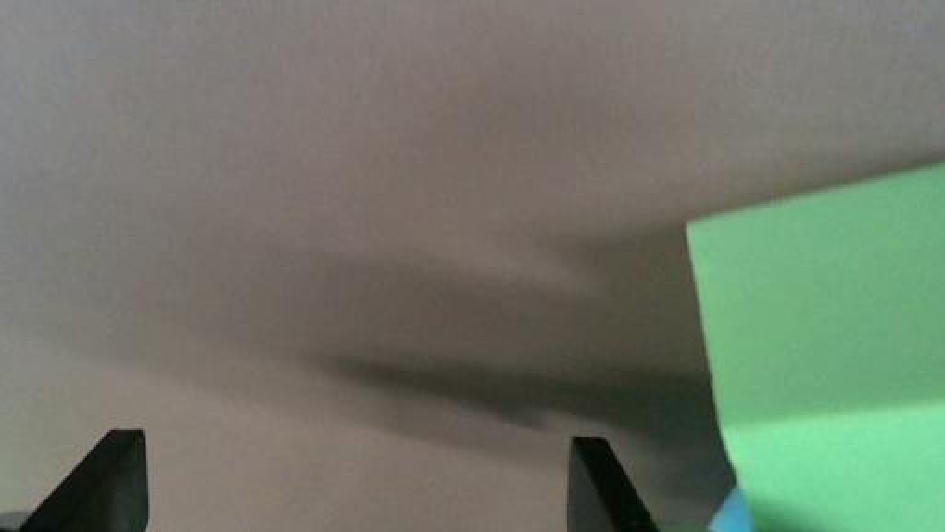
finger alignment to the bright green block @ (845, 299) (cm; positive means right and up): [+7.8, +5.2]
